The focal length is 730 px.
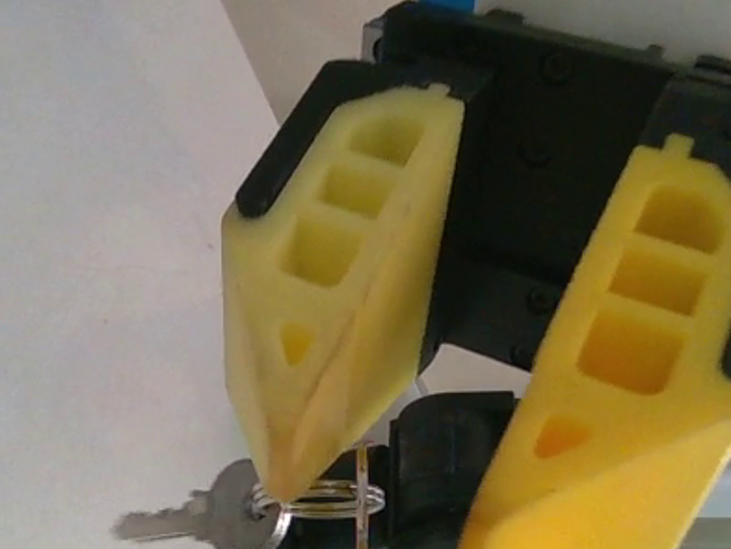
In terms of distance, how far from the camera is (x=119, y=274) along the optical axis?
0.354 m

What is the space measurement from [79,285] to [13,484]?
0.314 ft

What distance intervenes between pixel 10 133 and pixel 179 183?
12.4cm

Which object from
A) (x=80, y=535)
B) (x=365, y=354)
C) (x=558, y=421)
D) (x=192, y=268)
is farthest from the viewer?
(x=192, y=268)

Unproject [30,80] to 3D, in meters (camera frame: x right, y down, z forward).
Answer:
(-0.150, -0.086, 0.330)

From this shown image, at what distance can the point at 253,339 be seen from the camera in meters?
0.096

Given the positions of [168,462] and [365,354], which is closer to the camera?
[365,354]

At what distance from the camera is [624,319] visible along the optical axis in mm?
91

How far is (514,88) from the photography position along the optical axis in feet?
0.442

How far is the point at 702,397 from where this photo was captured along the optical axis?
84 millimetres

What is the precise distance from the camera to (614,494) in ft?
0.271

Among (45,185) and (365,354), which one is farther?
(45,185)

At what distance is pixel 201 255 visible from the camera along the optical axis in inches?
16.87

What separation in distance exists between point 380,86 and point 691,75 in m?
0.052

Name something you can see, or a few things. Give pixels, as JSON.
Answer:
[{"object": "ring", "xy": [346, 494]}, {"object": "key", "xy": [207, 520]}]

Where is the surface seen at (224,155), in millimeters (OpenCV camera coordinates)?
(-93, -77, 488)

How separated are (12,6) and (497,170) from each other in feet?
0.920

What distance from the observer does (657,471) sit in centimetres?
8.3
